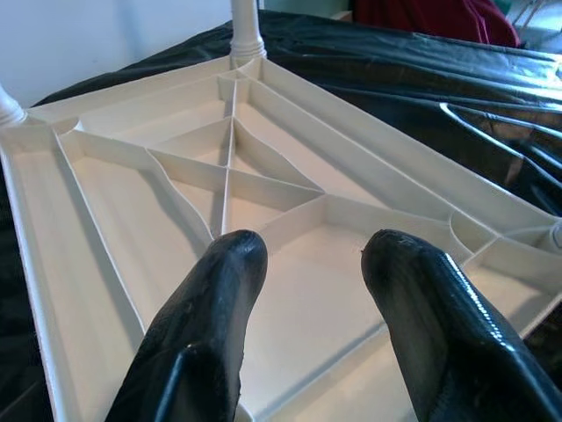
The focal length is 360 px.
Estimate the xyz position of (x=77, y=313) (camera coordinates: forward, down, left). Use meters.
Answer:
(0.175, 0.051, 0.104)

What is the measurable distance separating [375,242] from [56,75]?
1.795ft

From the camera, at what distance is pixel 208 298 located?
0.218 ft

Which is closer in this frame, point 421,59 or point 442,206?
point 442,206

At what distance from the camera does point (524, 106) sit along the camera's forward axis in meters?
0.455

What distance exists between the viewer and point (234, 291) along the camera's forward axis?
0.072 meters

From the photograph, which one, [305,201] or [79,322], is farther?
[305,201]

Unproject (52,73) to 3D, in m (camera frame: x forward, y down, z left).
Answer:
(0.474, -0.185, 0.318)

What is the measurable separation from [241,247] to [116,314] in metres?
0.120

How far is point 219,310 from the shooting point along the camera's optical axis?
0.065 meters

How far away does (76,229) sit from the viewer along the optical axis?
22.1 centimetres

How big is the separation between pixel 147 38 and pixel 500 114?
543 mm

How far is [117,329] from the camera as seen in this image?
0.550ft

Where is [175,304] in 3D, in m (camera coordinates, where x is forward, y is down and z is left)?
(0.067, 0.018, 0.021)

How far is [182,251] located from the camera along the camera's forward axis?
0.668ft

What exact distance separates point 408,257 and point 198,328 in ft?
0.152

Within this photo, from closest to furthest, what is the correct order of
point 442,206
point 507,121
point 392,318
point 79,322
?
point 392,318 → point 79,322 → point 442,206 → point 507,121

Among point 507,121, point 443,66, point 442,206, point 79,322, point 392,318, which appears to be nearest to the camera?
point 392,318

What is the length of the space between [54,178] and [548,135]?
49.6cm

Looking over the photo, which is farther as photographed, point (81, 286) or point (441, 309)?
point (81, 286)

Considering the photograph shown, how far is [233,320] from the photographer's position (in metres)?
0.068

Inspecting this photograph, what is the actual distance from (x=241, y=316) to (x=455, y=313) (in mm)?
42

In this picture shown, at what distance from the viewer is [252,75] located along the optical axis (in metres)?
0.388
